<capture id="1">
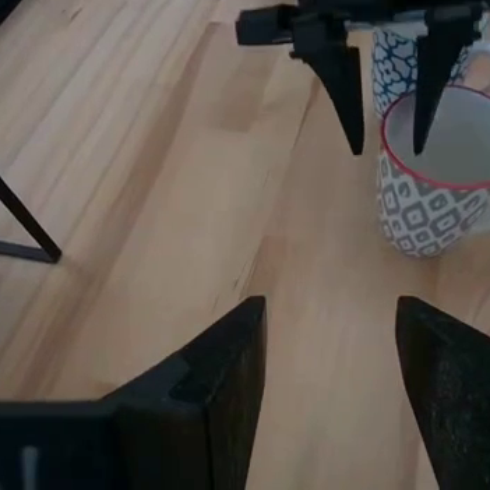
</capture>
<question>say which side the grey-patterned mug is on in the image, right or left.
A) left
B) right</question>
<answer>B</answer>
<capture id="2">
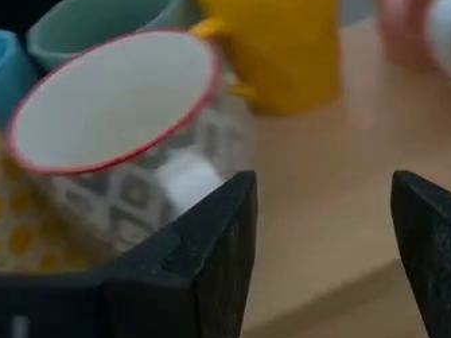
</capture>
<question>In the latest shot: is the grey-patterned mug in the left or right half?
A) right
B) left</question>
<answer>B</answer>
